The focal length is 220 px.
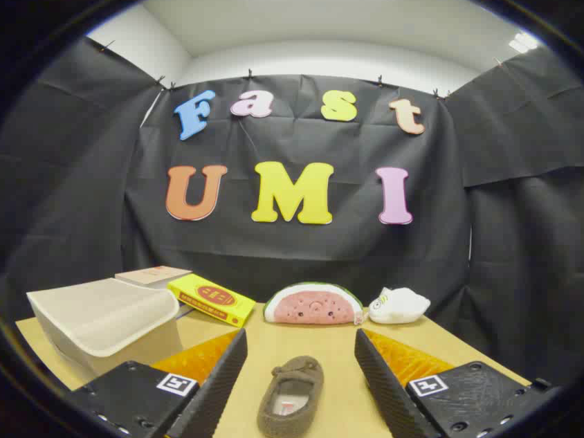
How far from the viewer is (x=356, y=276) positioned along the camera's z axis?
0.923 m

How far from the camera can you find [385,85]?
3.427ft

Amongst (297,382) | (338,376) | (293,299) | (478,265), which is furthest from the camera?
(478,265)

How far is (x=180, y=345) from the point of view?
347 mm

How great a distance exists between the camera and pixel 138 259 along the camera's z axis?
987 mm

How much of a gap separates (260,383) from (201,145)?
1188mm

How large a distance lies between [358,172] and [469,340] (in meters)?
1.108

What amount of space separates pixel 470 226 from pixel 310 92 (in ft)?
3.887

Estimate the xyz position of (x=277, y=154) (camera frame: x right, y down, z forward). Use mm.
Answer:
(-74, -351, 1022)

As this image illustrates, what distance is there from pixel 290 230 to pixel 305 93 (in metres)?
0.865

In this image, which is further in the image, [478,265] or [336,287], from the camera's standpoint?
[478,265]

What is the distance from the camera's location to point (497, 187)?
695mm

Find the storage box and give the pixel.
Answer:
(104, 322)

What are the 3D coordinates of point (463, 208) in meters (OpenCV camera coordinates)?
(0.858, -0.077, 0.876)

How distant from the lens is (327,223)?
96.5 centimetres

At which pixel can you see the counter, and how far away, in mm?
(318, 339), 513 mm

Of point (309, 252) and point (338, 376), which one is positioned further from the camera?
point (309, 252)

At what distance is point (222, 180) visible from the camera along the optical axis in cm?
103.0

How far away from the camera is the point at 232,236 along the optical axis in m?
0.980

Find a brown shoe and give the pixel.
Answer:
[290, 398]
